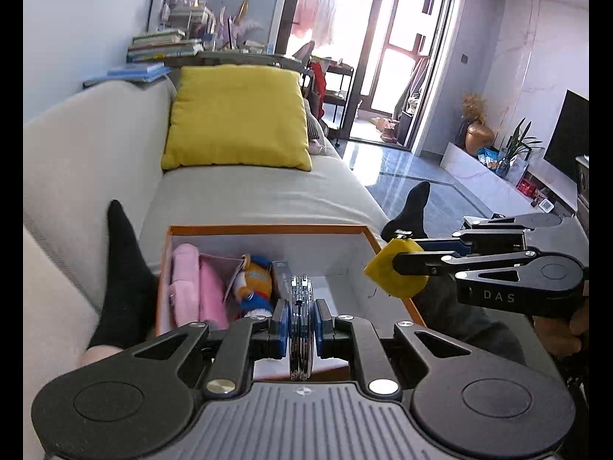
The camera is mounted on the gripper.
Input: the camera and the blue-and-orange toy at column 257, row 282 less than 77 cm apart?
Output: yes
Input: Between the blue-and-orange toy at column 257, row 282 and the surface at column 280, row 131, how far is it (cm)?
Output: around 55.5 cm
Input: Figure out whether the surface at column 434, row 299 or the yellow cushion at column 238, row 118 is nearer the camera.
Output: the surface at column 434, row 299
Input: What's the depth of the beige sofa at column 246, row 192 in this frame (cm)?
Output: around 65.1 cm
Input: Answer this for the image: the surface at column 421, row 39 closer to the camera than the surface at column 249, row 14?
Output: no
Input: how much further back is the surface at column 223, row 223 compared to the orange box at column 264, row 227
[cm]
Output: around 18.0 cm
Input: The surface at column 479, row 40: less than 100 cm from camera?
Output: no
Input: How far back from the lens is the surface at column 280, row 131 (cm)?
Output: around 78.0 cm
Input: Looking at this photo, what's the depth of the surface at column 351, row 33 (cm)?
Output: around 217.5 cm
